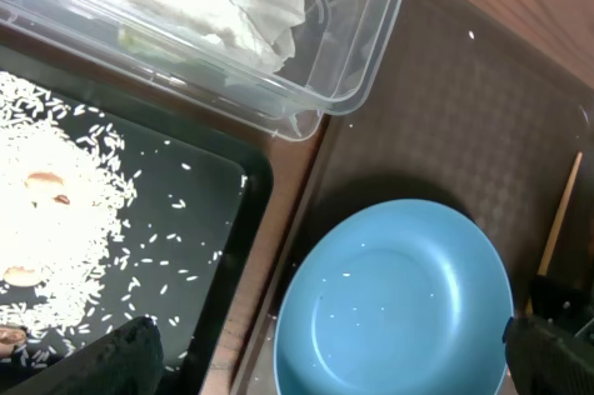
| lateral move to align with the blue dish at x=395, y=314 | 5 centimetres right |
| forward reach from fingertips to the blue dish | 19 centimetres |
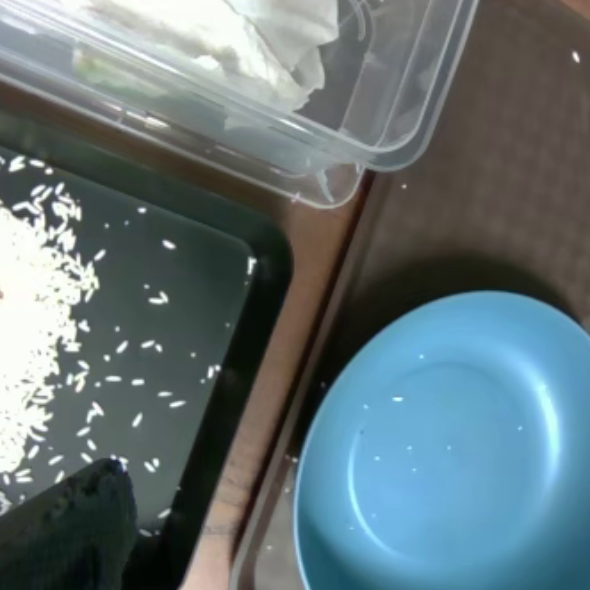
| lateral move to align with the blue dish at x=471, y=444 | 6 centimetres right |
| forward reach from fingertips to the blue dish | 19 centimetres |
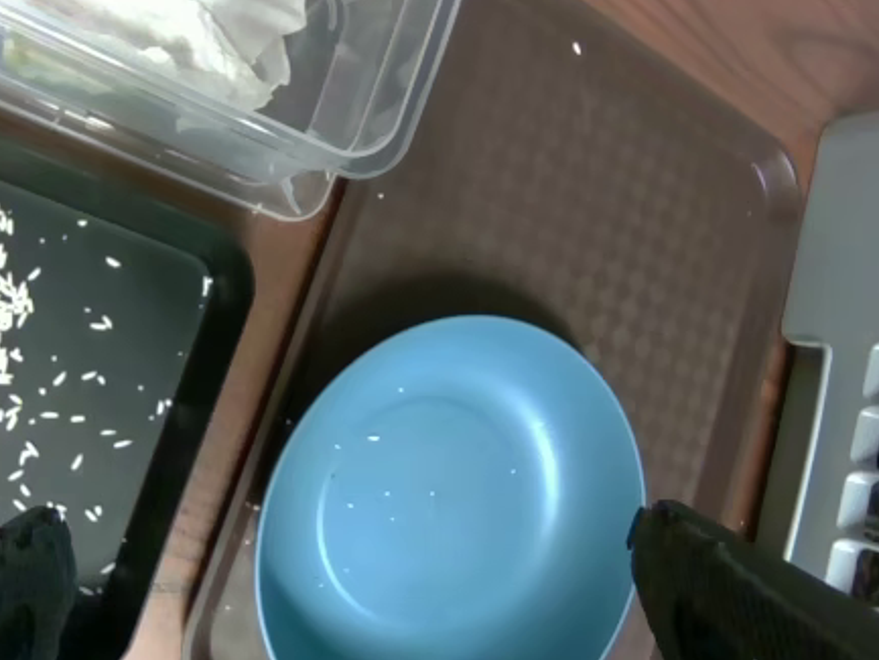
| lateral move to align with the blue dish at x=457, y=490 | 6 centimetres right |
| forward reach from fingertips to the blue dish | 19 centimetres |
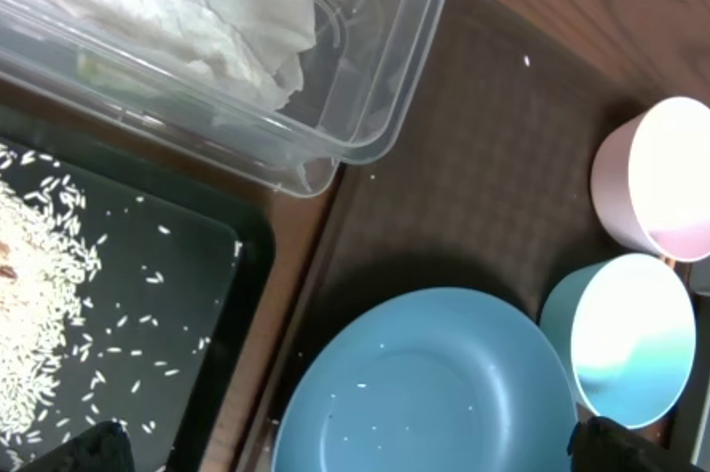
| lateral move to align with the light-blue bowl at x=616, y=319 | 20 centimetres right |
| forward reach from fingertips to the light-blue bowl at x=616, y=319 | 27 centimetres |
